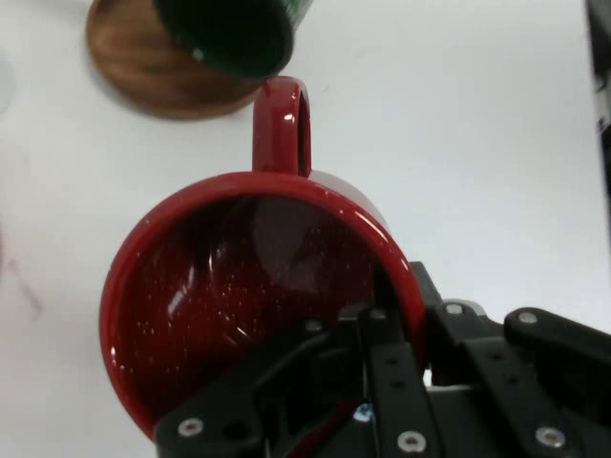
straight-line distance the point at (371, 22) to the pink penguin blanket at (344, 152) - Can't see any pink penguin blanket
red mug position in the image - (239, 286)
